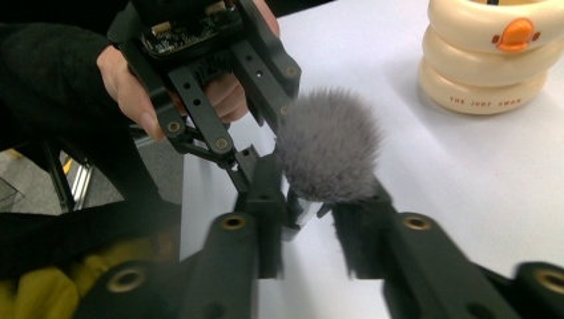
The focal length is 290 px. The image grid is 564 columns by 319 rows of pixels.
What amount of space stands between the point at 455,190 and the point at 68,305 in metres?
0.376

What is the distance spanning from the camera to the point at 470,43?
0.214 meters

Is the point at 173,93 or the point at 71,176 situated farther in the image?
the point at 71,176

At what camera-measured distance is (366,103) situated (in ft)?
1.008

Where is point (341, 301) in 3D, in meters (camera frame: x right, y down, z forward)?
(0.042, 0.098, 0.198)

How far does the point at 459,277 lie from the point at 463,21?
0.224m

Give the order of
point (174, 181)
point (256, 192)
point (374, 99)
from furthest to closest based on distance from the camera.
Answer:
point (174, 181), point (374, 99), point (256, 192)

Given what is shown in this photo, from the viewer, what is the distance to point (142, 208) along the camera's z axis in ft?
1.303

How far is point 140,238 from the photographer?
1.262 ft

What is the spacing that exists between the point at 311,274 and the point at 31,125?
0.314 metres

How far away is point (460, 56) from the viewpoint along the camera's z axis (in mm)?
229

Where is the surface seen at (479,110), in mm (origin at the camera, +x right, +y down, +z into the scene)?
(174, -43, 251)

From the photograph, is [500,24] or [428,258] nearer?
[428,258]

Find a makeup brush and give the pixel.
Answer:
[329, 156]

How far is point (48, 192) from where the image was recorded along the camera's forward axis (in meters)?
1.456

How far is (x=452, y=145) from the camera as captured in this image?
0.251 m

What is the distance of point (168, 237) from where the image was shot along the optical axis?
15.79 inches

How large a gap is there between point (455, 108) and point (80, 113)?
34.4 centimetres
